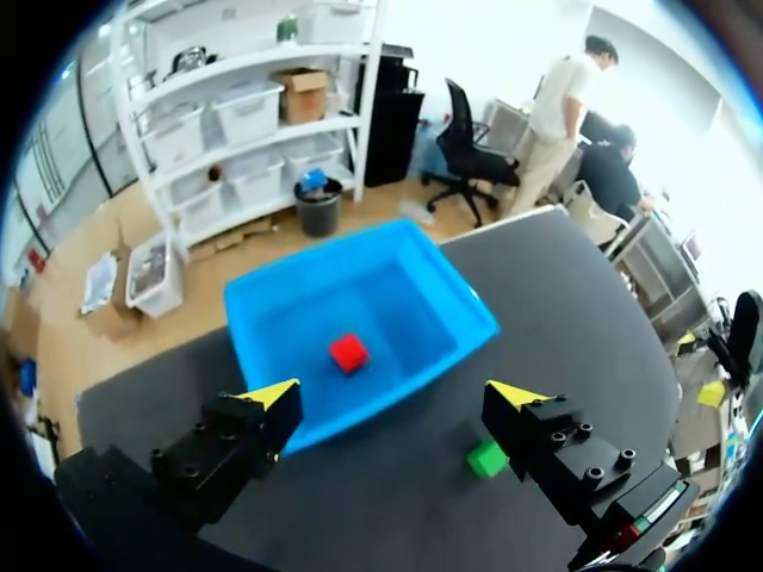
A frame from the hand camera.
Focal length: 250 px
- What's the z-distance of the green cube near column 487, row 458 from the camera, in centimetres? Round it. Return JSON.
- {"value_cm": 20}
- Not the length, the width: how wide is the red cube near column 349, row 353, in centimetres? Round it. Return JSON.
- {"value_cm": 3}
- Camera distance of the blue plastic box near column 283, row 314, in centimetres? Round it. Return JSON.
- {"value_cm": 27}
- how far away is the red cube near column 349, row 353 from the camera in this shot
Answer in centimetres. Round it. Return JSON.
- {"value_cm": 24}
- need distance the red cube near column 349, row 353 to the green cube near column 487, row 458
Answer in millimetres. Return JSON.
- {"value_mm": 177}
